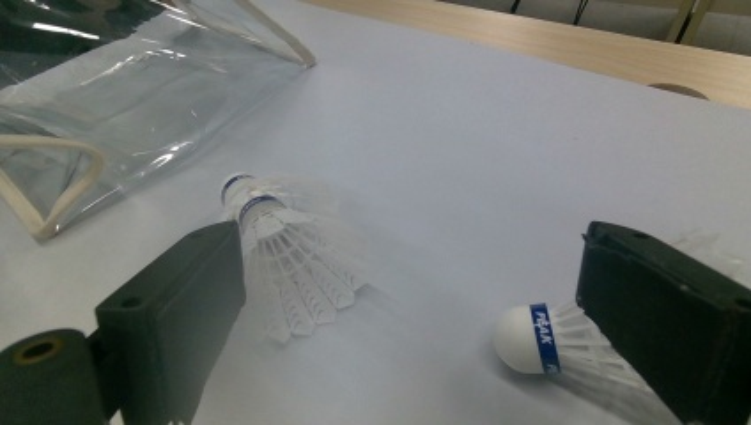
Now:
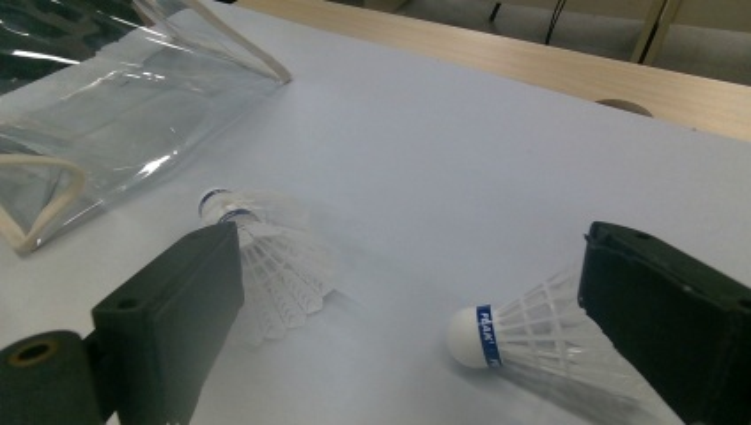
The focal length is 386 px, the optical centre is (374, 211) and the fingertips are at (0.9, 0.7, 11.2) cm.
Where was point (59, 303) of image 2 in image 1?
[76, 292]
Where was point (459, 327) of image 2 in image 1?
[509, 328]
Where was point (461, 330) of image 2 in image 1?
[512, 331]
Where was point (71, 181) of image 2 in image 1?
[90, 166]
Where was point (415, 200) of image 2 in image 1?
[449, 190]
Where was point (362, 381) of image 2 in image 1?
[398, 384]
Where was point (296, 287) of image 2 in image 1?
[326, 280]
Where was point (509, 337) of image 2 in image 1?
[567, 340]
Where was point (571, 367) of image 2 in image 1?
[635, 375]
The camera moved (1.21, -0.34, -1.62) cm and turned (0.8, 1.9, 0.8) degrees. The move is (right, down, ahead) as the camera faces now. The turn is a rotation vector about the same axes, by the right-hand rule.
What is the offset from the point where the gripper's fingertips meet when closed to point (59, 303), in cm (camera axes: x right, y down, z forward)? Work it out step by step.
In image 1: (76, 292)
Lens distortion: small
With the camera's turn undone = (76, 292) rotated by (-0.8, -1.9, -0.8) degrees = (55, 304)
Parallax in x = 55 - 59 = -4 px, too small to triangulate
Depth by eye ≈ 23.0 cm
Right of the camera ≈ -19.0 cm
Down from the camera ≈ 5.5 cm
Offset = (right, down, depth) - fingertips = (-19.0, 5.5, 23.0) - (0.9, 0.7, 11.2) = (-19.9, 4.8, 11.8) cm
Is that point where the fingertips would close? no
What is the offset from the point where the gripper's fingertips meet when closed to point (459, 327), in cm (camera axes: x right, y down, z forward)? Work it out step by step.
In image 1: (509, 328)
Lens distortion: small
With the camera's turn undone = (509, 328) rotated by (-0.8, -1.9, -0.8) degrees = (497, 331)
Parallax in x = 497 - 459 = 38 px
Pixels from centre = 497 - 374 = 123 px
Depth = (focal length · move right - pixels from centre · move ahead) / parallax = (386 · 1.21 - 123 · (-1.62)) / 38 = (467.06 - (-199.26)) / 38 = 666.32 / 38 = 17.5 cm
Right of the camera = (x - centre x) · depth / focal length = (459 - 374) · 17.5 / 386 = 3.9 cm
Down from the camera = (y - centre y) · depth / focal length = (327 - 211) · 17.5 / 386 = 5.3 cm
Offset = (right, down, depth) - fingertips = (3.9, 5.3, 17.5) - (0.9, 0.7, 11.2) = (3.0, 4.6, 6.3) cm
Is that point where the fingertips would close? no
